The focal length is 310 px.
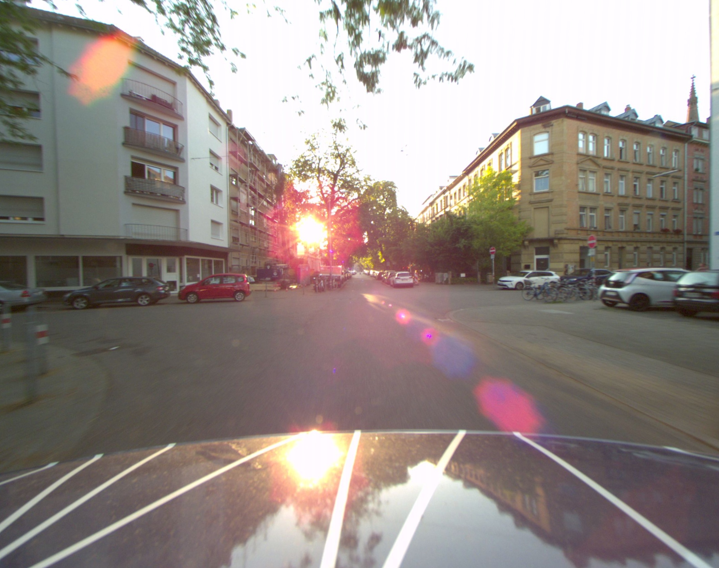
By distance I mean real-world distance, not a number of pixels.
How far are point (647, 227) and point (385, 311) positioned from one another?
112ft

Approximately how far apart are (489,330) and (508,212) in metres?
20.4

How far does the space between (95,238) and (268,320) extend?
13671 millimetres

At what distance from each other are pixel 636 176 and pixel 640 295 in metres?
28.8

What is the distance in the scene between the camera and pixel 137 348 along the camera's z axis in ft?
23.8

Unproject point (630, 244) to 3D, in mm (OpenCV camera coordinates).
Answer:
(26279, -3886, 30150)

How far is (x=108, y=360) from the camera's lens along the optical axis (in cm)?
635

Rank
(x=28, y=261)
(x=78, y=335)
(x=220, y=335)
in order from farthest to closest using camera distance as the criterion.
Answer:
1. (x=28, y=261)
2. (x=78, y=335)
3. (x=220, y=335)

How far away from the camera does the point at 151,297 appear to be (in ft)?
49.3

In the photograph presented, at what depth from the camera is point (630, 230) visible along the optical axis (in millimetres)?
29884

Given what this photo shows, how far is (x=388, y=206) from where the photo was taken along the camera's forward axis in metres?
52.7

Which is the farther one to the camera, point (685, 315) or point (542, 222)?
point (542, 222)

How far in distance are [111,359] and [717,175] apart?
2231cm

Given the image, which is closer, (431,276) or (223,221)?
(223,221)

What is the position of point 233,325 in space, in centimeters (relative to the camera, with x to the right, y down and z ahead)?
(-397, 130, 978)

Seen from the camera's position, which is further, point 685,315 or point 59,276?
point 59,276

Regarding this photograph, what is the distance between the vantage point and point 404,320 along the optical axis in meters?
10.3

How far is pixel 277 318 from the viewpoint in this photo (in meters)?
10.9

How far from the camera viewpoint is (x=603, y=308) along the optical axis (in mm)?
12019

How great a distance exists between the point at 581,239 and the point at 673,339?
81.7ft

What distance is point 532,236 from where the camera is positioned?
2850 centimetres

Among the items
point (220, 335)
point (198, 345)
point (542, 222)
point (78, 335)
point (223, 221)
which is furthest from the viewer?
point (542, 222)

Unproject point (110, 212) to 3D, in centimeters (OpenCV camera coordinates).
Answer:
(-1393, -399, 1708)
